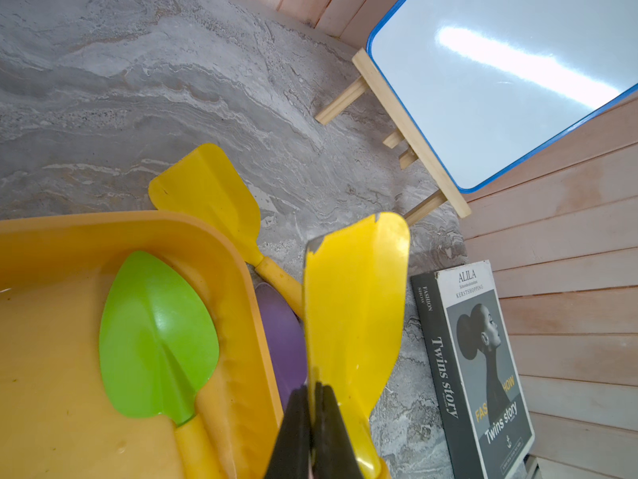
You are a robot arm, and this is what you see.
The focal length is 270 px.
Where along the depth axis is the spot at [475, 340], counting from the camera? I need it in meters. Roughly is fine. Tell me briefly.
The spot at [475, 340] sits 0.38 m from the camera.

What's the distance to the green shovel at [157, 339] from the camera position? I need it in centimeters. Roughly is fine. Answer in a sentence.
The green shovel at [157, 339] lies at roughly 17 cm from the camera.

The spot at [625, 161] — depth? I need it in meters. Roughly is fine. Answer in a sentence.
In this image, the depth of the spot at [625, 161] is roughly 0.40 m.

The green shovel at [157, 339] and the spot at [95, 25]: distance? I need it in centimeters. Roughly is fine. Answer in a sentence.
In the real scene, the green shovel at [157, 339] and the spot at [95, 25] are separated by 23 cm, point to point.

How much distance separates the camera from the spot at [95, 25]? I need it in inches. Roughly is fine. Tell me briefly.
The spot at [95, 25] is at a depth of 8 in.

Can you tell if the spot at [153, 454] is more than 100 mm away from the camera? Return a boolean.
True

